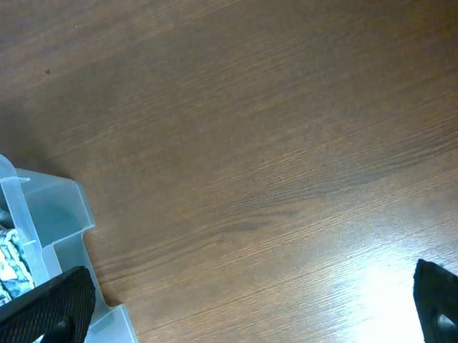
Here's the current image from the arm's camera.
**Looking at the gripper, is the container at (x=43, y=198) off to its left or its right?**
left

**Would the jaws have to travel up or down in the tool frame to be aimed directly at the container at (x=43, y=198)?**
down

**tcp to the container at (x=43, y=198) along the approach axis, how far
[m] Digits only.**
0.182

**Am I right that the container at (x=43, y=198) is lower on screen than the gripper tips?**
no

